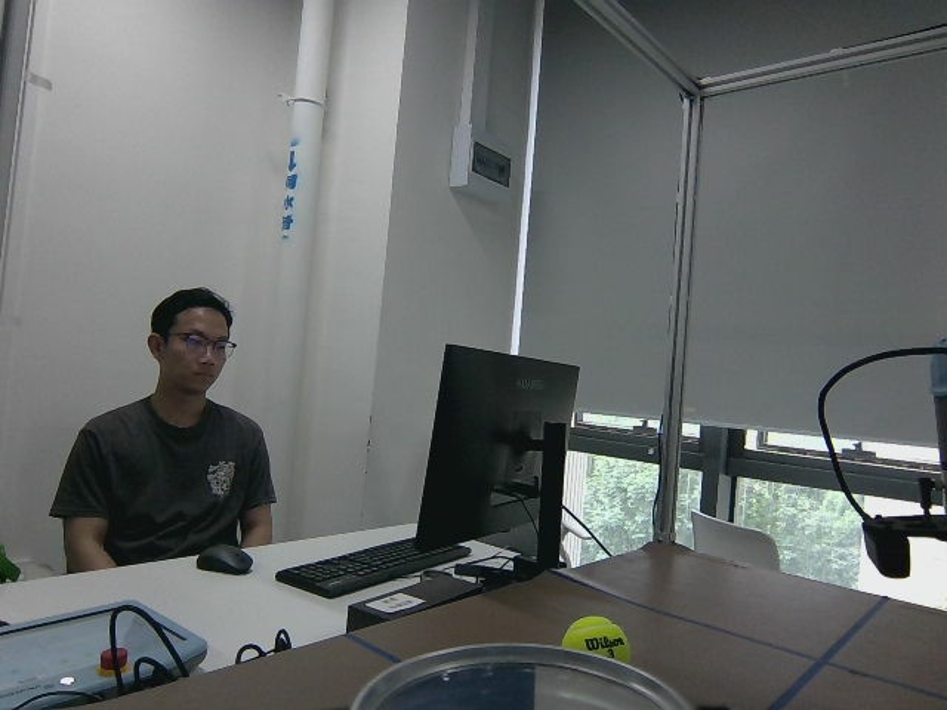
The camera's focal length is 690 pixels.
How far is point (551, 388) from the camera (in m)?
1.33
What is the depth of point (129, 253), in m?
2.31
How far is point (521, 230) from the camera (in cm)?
297.6
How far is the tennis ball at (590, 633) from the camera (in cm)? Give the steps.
Physical size ≈ 5.9 cm
Edges: (569, 628), (628, 643)
Apparent size = √((628 - 569)² + (643 - 628)²) = 61 px
Distance from the camera = focal length · physical size / apparent size = 690 · 5.9 / 61 = 66.7 cm
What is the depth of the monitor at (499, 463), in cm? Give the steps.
Physical size ≈ 31.3 cm
Edges: (489, 535), (516, 355)
Apparent size = √((516 - 489)² + (535 - 355)²) = 182 px
Distance from the camera = focal length · physical size / apparent size = 690 · 31.3 / 182 = 118.7 cm
